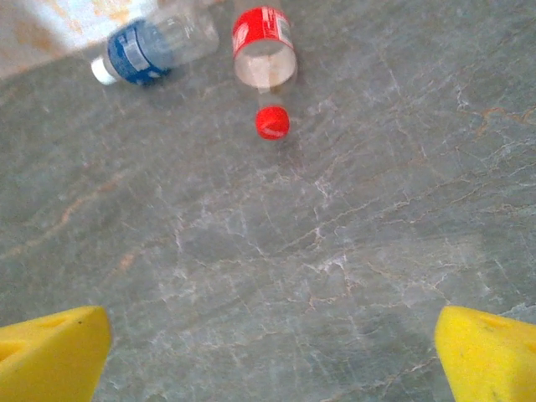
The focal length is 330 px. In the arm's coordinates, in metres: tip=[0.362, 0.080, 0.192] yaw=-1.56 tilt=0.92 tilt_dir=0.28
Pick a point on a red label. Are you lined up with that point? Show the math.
Red label: at (261, 24)
Spot straight below the gripper: (348, 335)
Gap right in the image ≈ -0.046 m
Gap up in the image ≈ 0.268 m
Image right, in the arm's axes = (cos(yaw), sin(yaw)) = (cos(-1.56), sin(-1.56)) = (0.011, -1.000)
Image up, in the arm's axes = (-sin(yaw), cos(yaw)) = (1.000, 0.011)
Move = gap right · image right + gap up · image up = -0.046 · (0.011, -1.000) + 0.268 · (1.000, 0.011) = (0.267, 0.049) m
Target = tip + move = (0.362, 0.080) + (0.267, 0.049) = (0.629, 0.129) m
Length of the move = √(0.267² + 0.049²) = 0.271 m
Lined up (within 0.02 m)? 0.271 ≥ 0.02, so no
